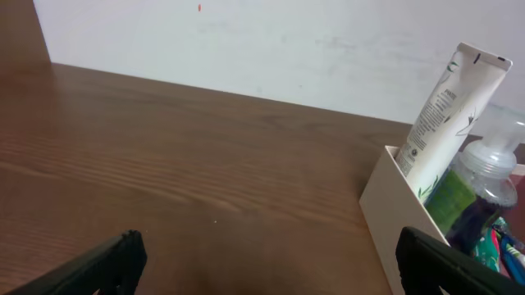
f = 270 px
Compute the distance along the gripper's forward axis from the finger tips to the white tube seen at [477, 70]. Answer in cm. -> ~15.7 centimetres.
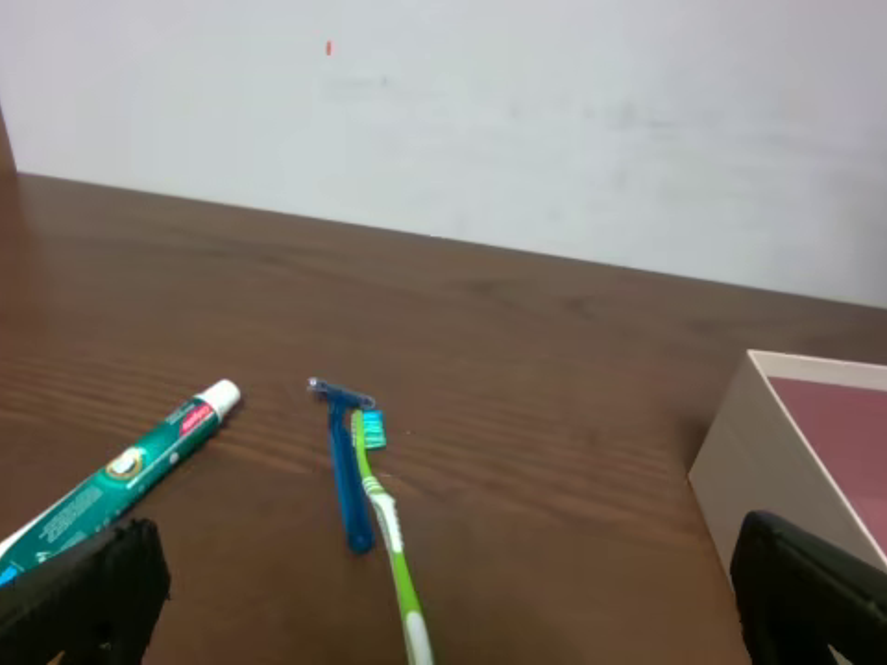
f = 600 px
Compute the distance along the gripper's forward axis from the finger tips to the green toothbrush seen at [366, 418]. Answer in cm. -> ~22.9 centimetres.
